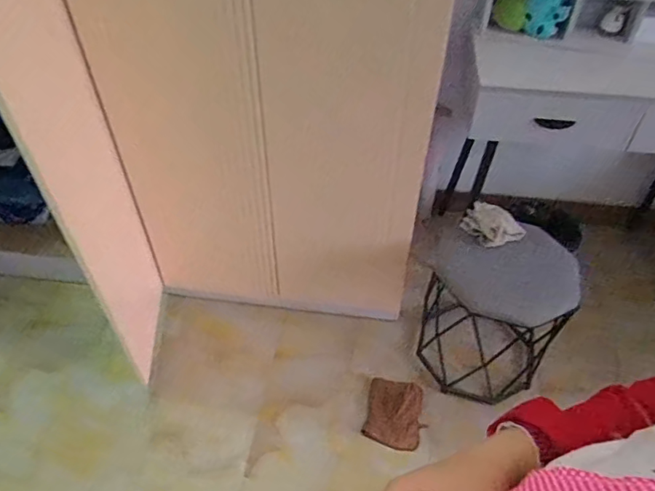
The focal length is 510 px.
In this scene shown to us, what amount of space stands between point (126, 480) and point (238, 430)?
30.0 cm

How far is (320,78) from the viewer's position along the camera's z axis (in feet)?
4.09

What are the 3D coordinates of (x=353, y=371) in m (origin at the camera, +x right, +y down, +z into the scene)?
(0.077, 0.376, 1.523)

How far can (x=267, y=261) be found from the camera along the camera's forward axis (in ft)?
5.63

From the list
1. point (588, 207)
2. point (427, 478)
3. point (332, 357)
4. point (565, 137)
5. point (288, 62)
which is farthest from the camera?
point (588, 207)

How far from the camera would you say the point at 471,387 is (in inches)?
58.06

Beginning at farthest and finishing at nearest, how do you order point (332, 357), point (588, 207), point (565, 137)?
point (588, 207)
point (332, 357)
point (565, 137)

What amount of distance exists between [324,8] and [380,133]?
41.7 centimetres

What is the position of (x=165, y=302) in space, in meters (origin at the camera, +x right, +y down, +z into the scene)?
(-0.544, 0.190, 1.711)

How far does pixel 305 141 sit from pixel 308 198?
0.701ft

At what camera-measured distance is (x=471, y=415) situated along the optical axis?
1.45m

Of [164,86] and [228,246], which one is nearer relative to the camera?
[164,86]

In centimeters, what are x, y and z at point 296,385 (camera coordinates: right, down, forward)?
(-9.1, 40.9, 149.4)

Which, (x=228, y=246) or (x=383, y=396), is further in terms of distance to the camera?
(x=228, y=246)

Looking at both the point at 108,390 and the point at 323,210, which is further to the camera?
the point at 323,210

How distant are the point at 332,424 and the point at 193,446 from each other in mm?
379

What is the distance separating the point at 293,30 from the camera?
1.12m

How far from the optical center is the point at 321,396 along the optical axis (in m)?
1.48

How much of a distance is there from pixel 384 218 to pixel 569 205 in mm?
716

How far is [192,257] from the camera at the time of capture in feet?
5.48

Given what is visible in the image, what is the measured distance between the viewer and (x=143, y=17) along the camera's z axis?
1.14 metres

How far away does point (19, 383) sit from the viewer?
1.50 m

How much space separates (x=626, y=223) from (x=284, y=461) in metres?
1.35
